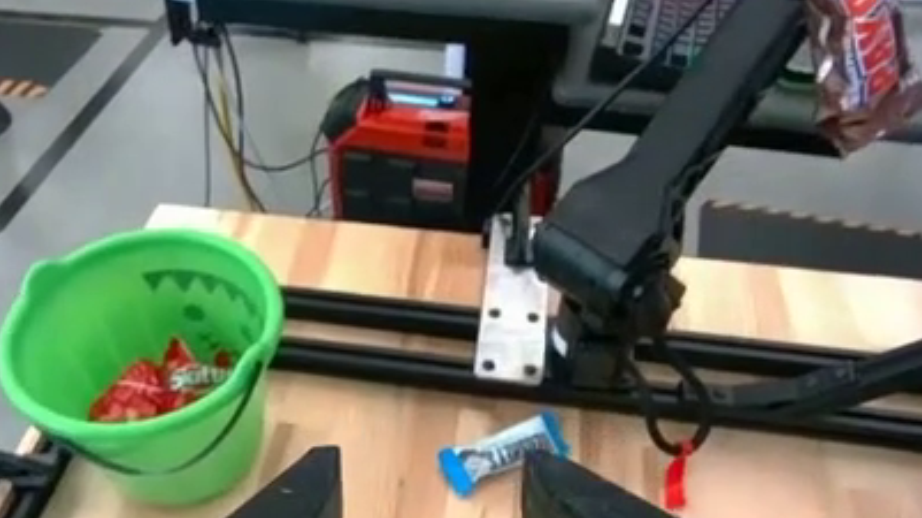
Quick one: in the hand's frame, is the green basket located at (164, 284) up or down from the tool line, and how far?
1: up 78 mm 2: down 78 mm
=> 2: down 78 mm
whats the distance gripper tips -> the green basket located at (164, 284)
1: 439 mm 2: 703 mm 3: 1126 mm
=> 1: 439 mm
